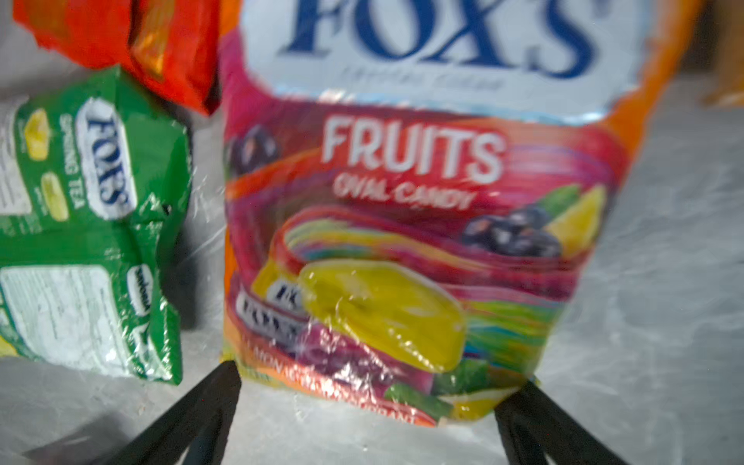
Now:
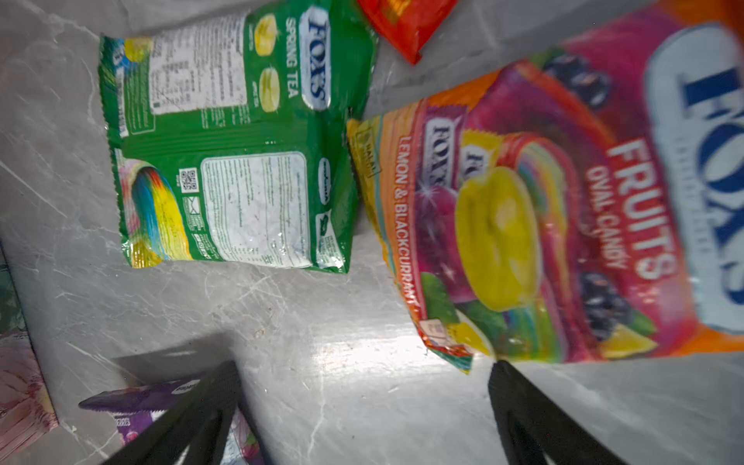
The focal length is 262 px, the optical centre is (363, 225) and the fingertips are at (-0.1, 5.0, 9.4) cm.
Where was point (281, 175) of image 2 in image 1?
[86, 289]
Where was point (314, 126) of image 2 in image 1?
[113, 237]
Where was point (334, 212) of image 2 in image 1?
[151, 323]
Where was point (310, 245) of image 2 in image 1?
[130, 359]
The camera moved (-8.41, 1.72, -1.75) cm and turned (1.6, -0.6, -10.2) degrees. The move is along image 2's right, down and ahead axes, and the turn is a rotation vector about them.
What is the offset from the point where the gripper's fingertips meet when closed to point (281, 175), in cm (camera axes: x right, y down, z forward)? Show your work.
Same point in image 1: (86, 289)
Lens distortion: small
Without the rotation = (86, 289) rotated by (-1.6, 0.6, 10.2) degrees = (83, 246)
Shift in x = 83 − 281 = -198 px
Pixels from centre = 83 − 363 = -280 px
Depth = (focal length × move right − pixels from centre × move ahead) / shift = (262 × (-8.41) − (-280) × (-1.75)) / (-198) = (-2203.42 − 490) / (-198) = -2693.42 / (-198) = 13.6 cm
Right of the camera ≈ -4.2 cm
Down from the camera ≈ -2.4 cm
From the fingertips = (right, down, depth) − fingertips = (-4.2, -2.4, 13.6) − (-0.1, 5.0, 9.4) = (-4.1, -7.4, 4.2) cm
Would closing now pinch that exact spot? no
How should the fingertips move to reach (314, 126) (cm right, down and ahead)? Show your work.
Same point in image 1: (113, 237)
Lens distortion: small
Without the rotation = (113, 237) rotated by (-1.6, 0.6, 10.2) degrees = (120, 200)
Shift in x = 120 − 314 = -194 px
Pixels from centre = 120 − 363 = -243 px
Depth = (focal length × move right − pixels from centre × move ahead) / shift = (262 × (-8.41) − (-243) × (-1.75)) / (-194) = (-2203.42 − 425.25) / (-194) = -2628.67 / (-194) = 13.5 cm
Right of the camera ≈ -2.5 cm
Down from the camera ≈ -4.8 cm
From the fingertips = (right, down, depth) − fingertips = (-2.5, -4.8, 13.5) − (-0.1, 5.0, 9.4) = (-2.4, -9.8, 4.1) cm
Would closing now pinch that exact spot? no
